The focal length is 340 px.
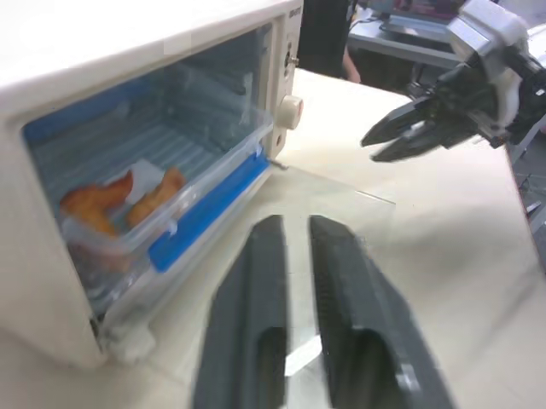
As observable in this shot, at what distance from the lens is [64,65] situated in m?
0.124

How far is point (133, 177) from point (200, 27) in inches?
6.33

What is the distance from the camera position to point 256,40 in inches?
11.44

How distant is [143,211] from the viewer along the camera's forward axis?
0.255 meters

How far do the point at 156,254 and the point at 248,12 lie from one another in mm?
169

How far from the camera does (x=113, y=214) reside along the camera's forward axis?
0.833 ft

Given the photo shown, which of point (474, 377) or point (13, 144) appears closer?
point (13, 144)

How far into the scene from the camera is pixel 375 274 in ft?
0.223

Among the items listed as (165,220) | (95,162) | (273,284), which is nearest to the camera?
(273,284)

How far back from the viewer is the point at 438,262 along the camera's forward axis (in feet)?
0.980

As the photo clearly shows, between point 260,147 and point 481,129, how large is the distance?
0.195 metres

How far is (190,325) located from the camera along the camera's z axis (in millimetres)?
229

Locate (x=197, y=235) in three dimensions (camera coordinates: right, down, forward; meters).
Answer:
(-0.052, 0.021, 0.233)

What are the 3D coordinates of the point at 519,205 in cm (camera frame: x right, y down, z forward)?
(27.8, 0.0, 37.3)

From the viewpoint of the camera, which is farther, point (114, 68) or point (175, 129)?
point (175, 129)

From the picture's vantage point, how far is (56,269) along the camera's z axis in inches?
5.80

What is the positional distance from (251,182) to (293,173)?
91 millimetres

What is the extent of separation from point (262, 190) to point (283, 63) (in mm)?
126

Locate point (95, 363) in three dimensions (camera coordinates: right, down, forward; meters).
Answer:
(-0.106, 0.095, 0.200)

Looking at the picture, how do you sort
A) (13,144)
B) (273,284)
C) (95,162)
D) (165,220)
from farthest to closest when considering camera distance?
(95,162) > (165,220) > (13,144) > (273,284)

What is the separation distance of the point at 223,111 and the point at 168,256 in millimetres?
197

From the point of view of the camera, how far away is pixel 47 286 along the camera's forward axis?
0.155m
